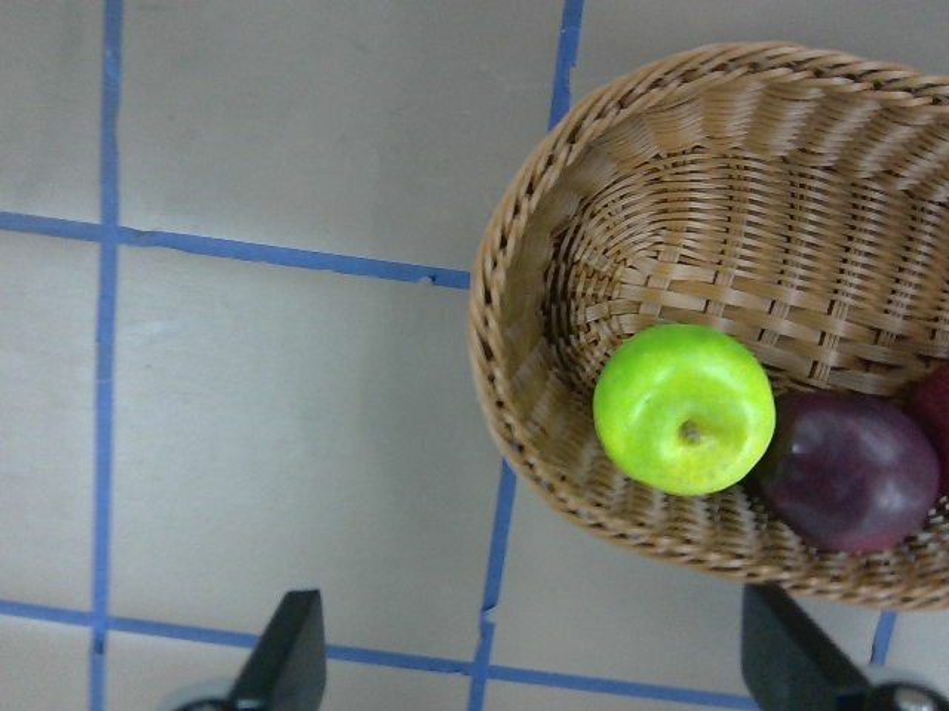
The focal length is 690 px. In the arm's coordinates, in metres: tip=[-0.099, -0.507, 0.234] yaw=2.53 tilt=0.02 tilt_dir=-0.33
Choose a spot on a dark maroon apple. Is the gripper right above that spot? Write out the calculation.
Dark maroon apple: at (848, 470)
Spot straight below the gripper: (510, 436)
Offset right in the image ≈ 0.156 m
Offset up in the image ≈ -0.017 m
Image right, in the arm's axes = (cos(yaw), sin(yaw)) = (cos(2.53), sin(2.53)) = (-0.819, 0.574)
Image up, in the arm's axes = (-sin(yaw), cos(yaw)) = (-0.574, -0.819)
Move = offset right × image right + offset up × image up = 0.156 × (-0.819, 0.574) + (-0.017) × (-0.574, -0.819) = (-0.118, 0.103) m
Target = tip + move = (-0.099, -0.507) + (-0.118, 0.103) = (-0.217, -0.404) m
Distance to move = √((-0.118)² + 0.103²) = 0.157 m
Lined up (within 0.02 m)? 0.157 ≥ 0.02, so no
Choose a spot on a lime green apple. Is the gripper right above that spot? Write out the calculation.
Lime green apple: at (684, 399)
Spot straight below the gripper: (510, 436)
Offset right in the image ≈ 0.079 m
Offset up in the image ≈ 0.019 m
Image right, in the arm's axes = (cos(yaw), sin(yaw)) = (cos(2.53), sin(2.53)) = (-0.819, 0.574)
Image up, in the arm's axes = (-sin(yaw), cos(yaw)) = (-0.574, -0.819)
Move = offset right × image right + offset up × image up = 0.079 × (-0.819, 0.574) + 0.019 × (-0.574, -0.819) = (-0.076, 0.030) m
Target = tip + move = (-0.099, -0.507) + (-0.076, 0.030) = (-0.175, -0.477) m
Distance to move = √((-0.076)² + 0.030²) = 0.082 m
Lined up (within 0.02 m)? 0.082 ≥ 0.02, so no
